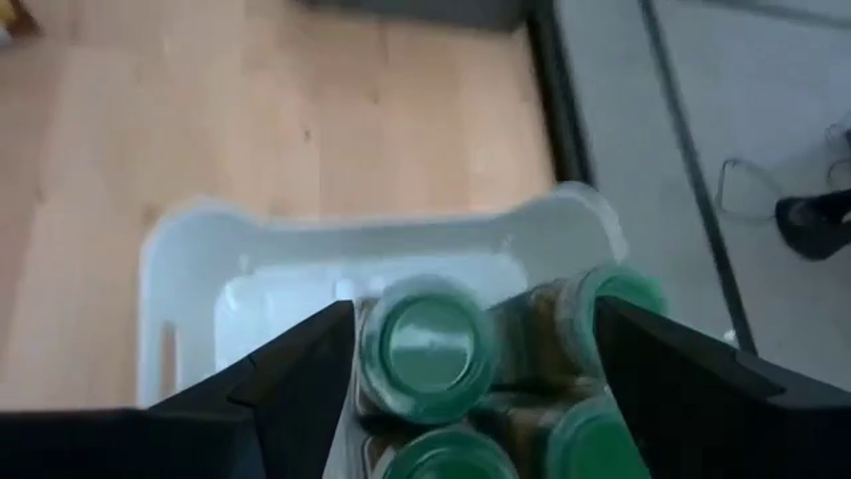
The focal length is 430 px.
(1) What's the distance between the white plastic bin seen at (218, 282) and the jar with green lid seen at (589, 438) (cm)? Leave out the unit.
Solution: 18.8
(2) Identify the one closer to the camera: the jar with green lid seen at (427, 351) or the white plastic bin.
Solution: jar with green lid
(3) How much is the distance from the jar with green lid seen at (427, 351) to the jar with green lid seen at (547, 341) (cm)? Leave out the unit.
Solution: 6.2
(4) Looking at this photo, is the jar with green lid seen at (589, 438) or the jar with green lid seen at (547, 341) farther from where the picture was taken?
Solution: jar with green lid seen at (547, 341)
